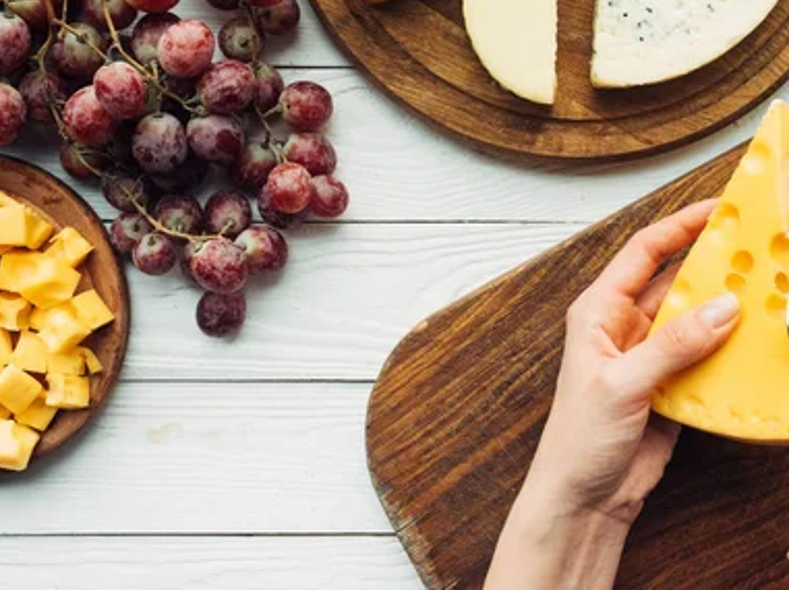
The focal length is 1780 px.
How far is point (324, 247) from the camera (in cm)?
89.7
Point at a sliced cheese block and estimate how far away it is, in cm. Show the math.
Location: (761, 284)
Opposite edges: (740, 437), (777, 102)
Apparent span = √((777 − 740)² + (437 − 102)²) = 337 px
True span ≈ 15.3 cm
Distance = focal length × true span / apparent span = 1780 × 15.3 / 337 = 80.8 cm
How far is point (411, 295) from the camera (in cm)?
89.9
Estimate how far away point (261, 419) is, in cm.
88.9
